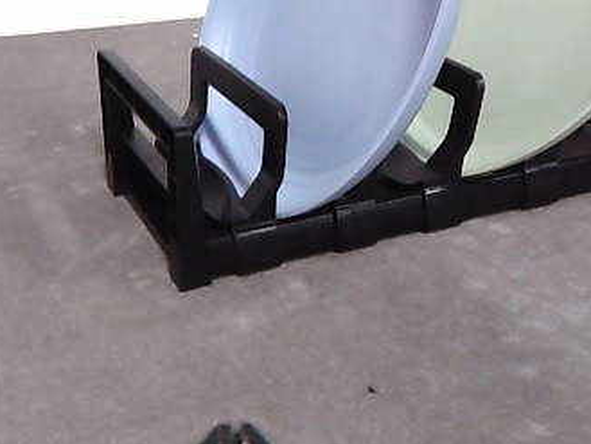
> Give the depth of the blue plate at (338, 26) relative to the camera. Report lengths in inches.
16.6
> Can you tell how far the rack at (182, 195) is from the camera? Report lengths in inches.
14.0
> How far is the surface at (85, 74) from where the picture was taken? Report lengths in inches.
24.4
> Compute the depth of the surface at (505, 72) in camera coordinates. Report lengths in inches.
18.1
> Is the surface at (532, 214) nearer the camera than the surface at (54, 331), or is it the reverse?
surface at (54, 331)
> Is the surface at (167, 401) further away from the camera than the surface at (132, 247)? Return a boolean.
false
